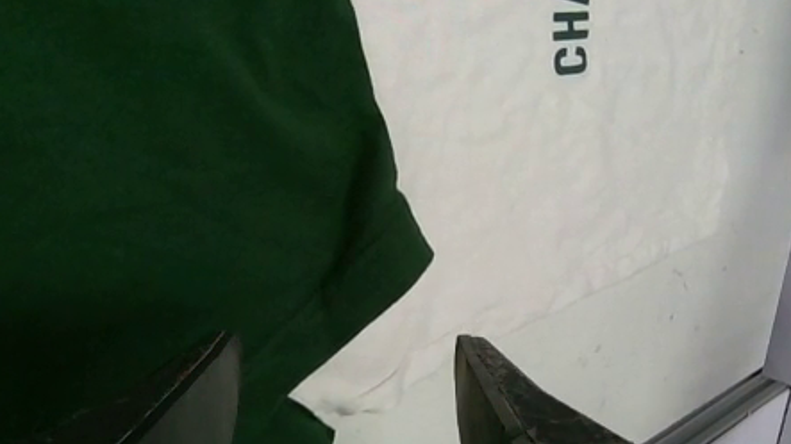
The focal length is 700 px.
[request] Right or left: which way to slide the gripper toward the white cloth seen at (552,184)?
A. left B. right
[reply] B.
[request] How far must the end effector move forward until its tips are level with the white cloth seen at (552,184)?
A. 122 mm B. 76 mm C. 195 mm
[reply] C.
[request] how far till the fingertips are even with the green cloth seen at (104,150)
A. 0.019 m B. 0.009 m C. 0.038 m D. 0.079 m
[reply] D.
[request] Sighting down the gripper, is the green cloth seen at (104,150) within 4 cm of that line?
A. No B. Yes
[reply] A.
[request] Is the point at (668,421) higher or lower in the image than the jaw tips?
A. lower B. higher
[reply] A.
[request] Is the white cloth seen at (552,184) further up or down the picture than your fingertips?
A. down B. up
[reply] B.
